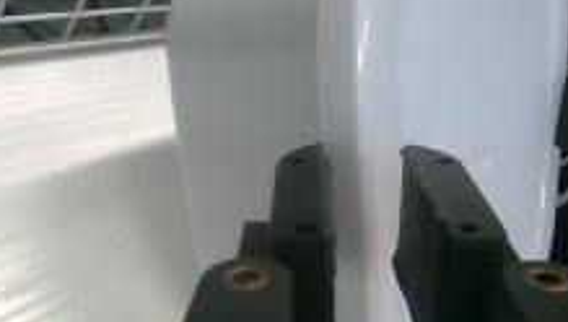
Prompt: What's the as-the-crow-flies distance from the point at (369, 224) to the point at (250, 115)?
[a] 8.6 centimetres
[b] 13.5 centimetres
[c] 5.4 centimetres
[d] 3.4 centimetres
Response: [c] 5.4 centimetres

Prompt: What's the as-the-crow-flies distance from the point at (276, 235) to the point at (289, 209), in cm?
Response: 0.8 centimetres

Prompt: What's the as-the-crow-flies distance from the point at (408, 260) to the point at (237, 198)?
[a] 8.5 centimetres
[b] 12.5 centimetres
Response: [a] 8.5 centimetres

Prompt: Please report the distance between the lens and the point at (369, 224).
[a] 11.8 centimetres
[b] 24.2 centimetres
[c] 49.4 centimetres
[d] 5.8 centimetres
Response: [a] 11.8 centimetres

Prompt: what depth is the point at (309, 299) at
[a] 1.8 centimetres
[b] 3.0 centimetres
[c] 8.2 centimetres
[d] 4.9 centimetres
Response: [c] 8.2 centimetres

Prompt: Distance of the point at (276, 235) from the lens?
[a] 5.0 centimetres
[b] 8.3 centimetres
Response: [b] 8.3 centimetres

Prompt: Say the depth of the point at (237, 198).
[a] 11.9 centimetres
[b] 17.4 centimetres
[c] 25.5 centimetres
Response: [b] 17.4 centimetres

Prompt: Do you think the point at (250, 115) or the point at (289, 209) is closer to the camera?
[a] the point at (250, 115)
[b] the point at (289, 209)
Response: [b] the point at (289, 209)

